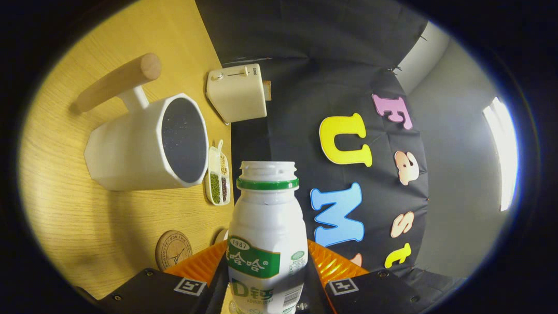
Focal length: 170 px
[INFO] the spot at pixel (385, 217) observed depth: 0.690 metres.
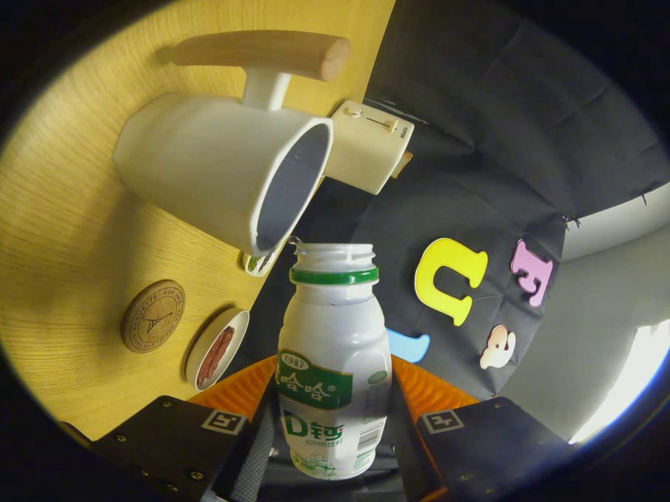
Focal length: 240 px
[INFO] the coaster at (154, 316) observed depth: 0.159 metres.
